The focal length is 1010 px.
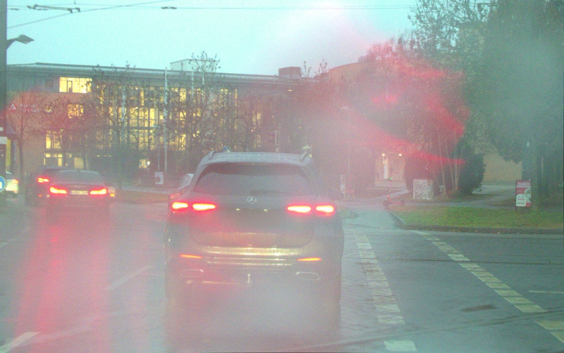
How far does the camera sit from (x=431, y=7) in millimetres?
29441

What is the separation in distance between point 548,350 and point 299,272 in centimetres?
244

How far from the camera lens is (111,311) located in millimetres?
9627

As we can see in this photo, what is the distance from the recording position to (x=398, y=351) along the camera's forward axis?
9442 millimetres

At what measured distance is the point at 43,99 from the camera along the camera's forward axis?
115 ft

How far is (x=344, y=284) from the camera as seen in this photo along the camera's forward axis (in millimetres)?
9546

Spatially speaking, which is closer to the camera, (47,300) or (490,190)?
(47,300)

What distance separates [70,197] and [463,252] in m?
14.4

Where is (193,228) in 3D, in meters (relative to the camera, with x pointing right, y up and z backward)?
(-0.83, -0.53, -9.61)

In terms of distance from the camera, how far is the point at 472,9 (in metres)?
28.4

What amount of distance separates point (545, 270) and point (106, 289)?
7.44 meters

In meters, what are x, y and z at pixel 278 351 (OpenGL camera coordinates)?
(-0.02, -1.65, -9.42)

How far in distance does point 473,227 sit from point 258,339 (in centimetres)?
1838

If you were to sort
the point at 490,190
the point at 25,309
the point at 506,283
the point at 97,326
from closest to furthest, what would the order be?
the point at 97,326
the point at 506,283
the point at 25,309
the point at 490,190

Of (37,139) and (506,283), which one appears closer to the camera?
(506,283)

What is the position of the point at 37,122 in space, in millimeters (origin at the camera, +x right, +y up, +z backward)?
(-8495, 1742, -35276)

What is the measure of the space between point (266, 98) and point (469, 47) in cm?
2455

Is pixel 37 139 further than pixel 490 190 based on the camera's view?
No

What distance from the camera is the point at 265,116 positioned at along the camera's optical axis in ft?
31.6

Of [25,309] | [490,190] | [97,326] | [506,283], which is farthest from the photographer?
[490,190]

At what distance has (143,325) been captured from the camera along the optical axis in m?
9.50

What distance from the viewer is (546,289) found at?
1233 cm

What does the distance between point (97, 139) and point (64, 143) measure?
3.74 ft
